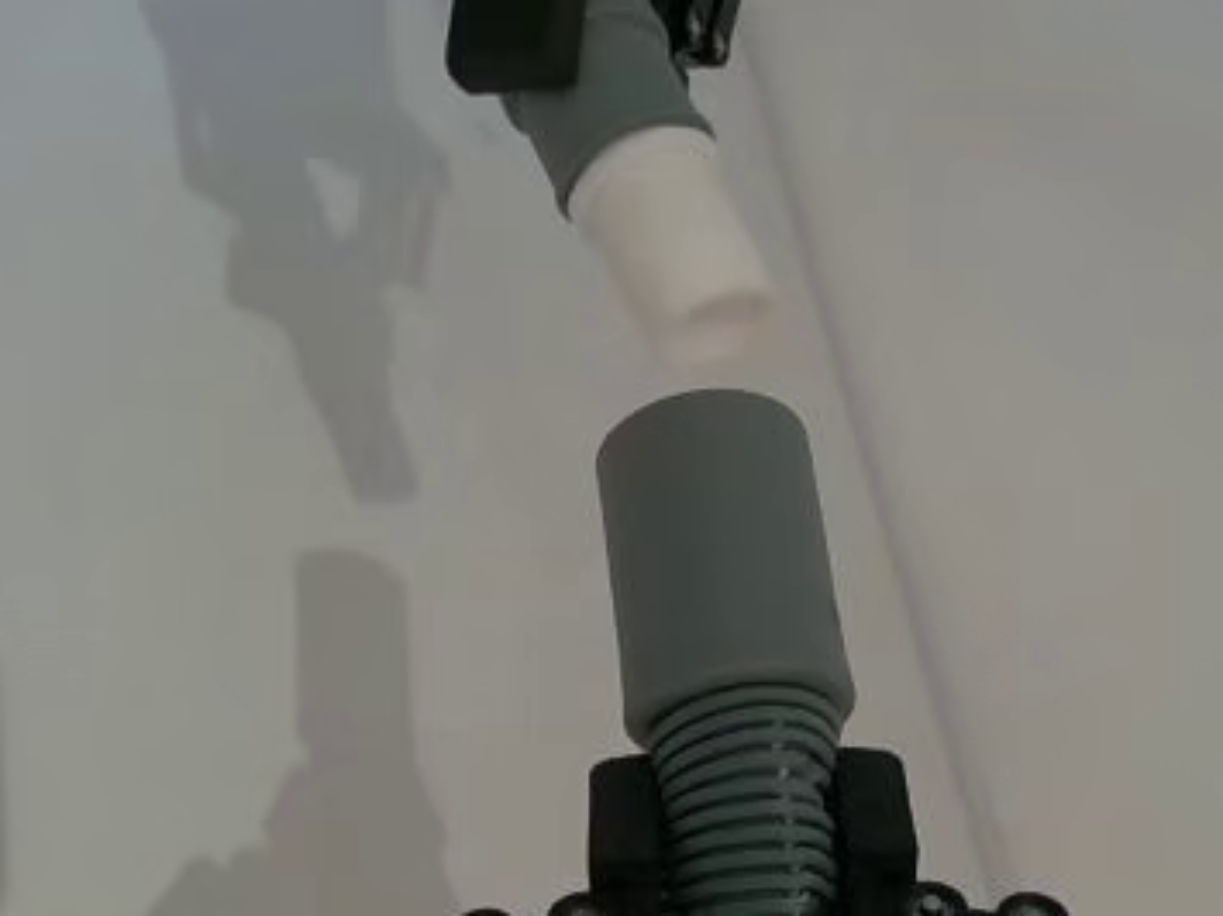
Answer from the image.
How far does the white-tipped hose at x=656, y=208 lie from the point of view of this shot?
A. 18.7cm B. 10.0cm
A. 18.7cm
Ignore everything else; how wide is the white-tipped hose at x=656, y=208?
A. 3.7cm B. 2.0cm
B. 2.0cm
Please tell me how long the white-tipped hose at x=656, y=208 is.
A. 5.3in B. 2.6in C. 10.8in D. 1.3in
D. 1.3in
